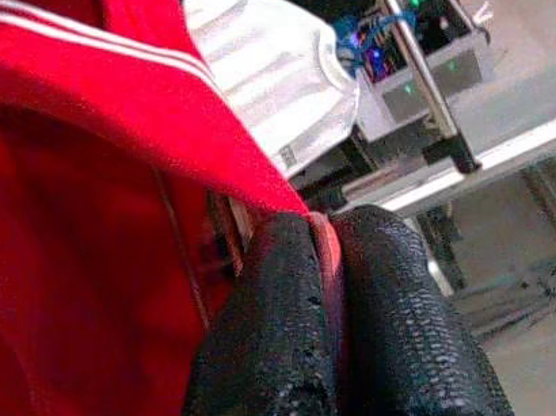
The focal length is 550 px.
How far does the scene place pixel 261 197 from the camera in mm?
113

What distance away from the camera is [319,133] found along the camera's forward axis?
0.845m

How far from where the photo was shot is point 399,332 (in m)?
0.063

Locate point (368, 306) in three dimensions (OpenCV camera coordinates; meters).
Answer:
(0.011, 0.012, 0.069)

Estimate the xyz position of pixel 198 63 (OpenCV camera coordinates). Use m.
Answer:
(-0.021, -0.038, 0.140)

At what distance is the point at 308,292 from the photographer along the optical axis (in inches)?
2.65

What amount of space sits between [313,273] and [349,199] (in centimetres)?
73.6

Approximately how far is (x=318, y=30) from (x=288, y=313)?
66.7 centimetres

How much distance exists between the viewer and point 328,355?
2.42 inches

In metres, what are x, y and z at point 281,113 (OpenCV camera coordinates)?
(0.004, -0.137, 0.779)

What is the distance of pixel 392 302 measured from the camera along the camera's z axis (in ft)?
0.221

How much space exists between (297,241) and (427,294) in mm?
19

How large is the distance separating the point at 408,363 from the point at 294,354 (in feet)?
0.041

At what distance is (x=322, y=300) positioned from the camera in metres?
0.068

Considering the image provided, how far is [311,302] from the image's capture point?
0.066 m

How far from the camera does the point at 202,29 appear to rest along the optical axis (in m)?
0.627
